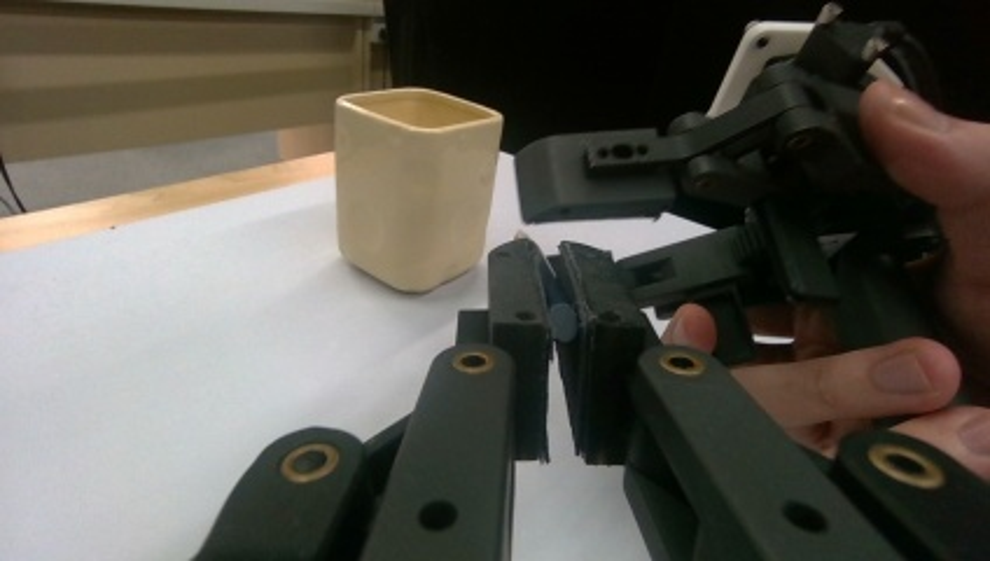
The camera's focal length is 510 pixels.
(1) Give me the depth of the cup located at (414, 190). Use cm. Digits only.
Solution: 28.9
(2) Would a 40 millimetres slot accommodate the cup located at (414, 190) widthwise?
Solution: No.
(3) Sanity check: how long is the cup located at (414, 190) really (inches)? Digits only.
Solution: 5.6
